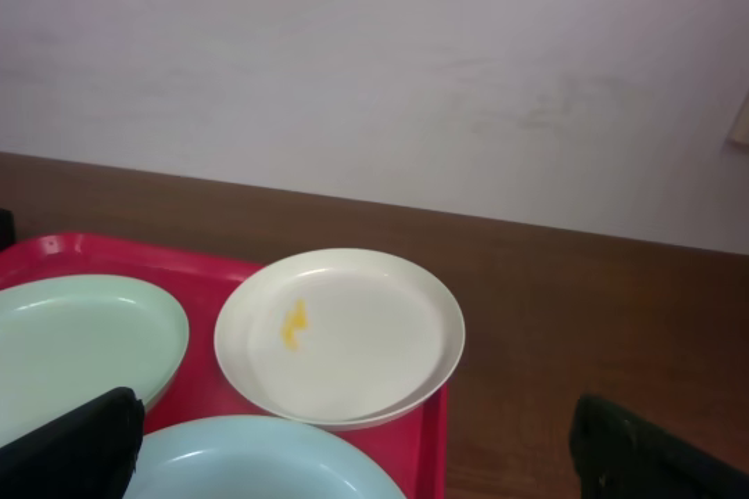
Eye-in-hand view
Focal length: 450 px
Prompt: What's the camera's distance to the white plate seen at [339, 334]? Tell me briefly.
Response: I'd say 357 millimeters.

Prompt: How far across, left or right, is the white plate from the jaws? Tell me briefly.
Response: 13 millimeters to the left, approximately.

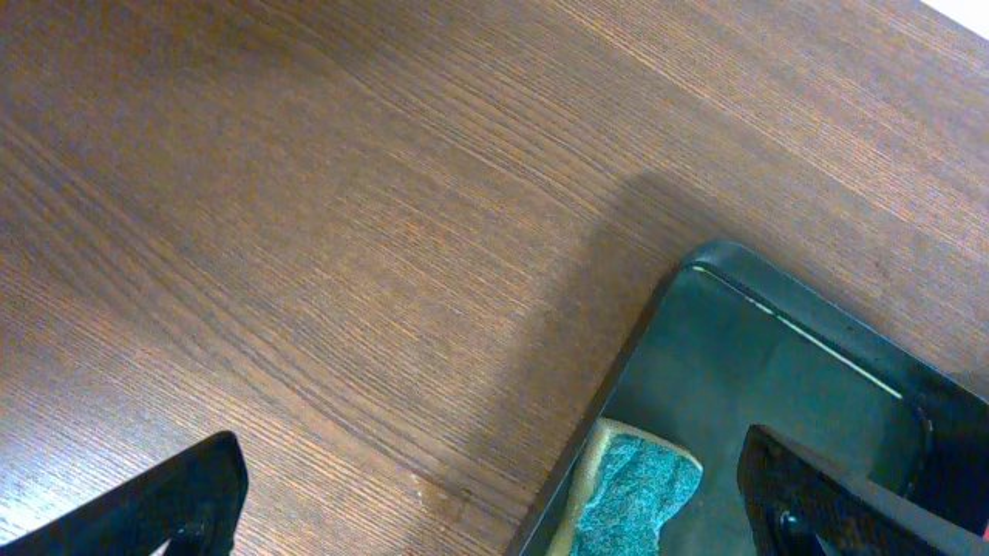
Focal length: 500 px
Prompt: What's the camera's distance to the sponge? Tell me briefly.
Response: I'd say 230 millimeters.

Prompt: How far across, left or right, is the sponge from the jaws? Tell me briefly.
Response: 64 millimeters to the right, approximately.

